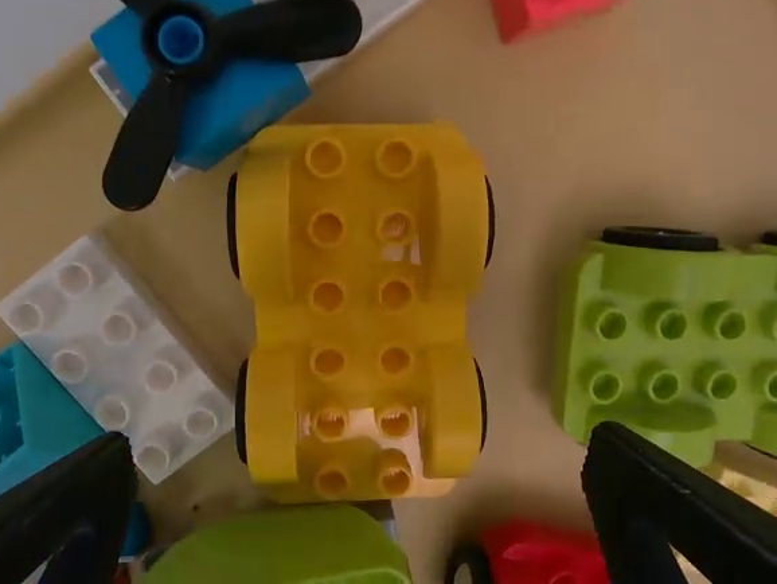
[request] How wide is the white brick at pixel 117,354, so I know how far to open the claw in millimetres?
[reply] 32 millimeters
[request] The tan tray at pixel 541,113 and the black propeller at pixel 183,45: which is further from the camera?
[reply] the tan tray
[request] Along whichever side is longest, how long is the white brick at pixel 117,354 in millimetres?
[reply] 65 millimeters
